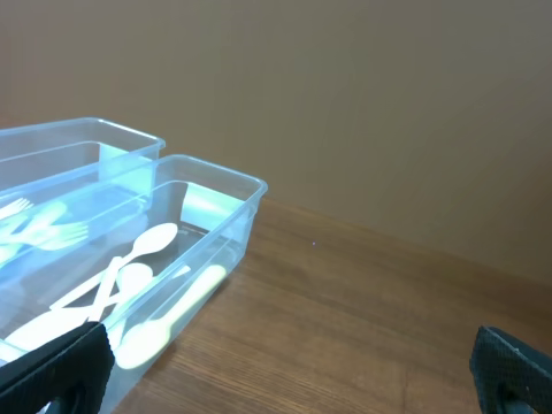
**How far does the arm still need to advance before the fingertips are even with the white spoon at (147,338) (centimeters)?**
13.4 cm

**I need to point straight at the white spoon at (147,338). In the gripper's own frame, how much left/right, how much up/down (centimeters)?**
10.6 cm left, then 13.0 cm down

